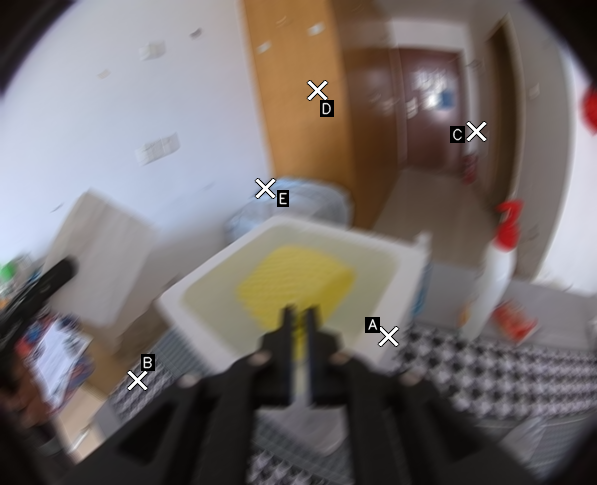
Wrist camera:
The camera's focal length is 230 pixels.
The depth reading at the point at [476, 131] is 7 feet.
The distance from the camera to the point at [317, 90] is 3 feet.
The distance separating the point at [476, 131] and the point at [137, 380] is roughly 13 feet.
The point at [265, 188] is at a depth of 5 feet.
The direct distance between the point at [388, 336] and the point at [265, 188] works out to 5 feet.
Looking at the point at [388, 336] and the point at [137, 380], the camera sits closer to the point at [388, 336].
